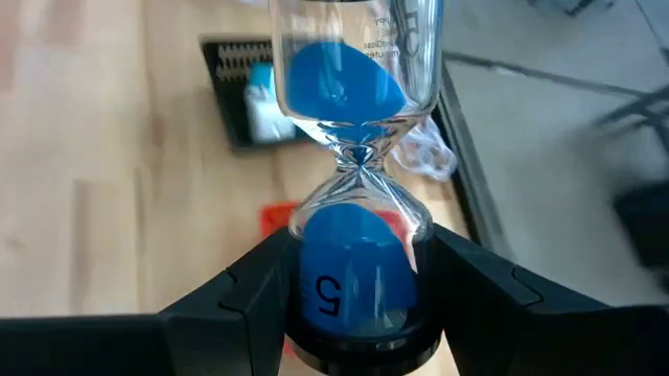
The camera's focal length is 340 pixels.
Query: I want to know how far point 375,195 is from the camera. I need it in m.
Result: 0.087 m
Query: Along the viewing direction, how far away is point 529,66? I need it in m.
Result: 2.379 m
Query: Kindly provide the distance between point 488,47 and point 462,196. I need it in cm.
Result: 220.1 cm
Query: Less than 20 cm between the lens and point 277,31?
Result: Yes
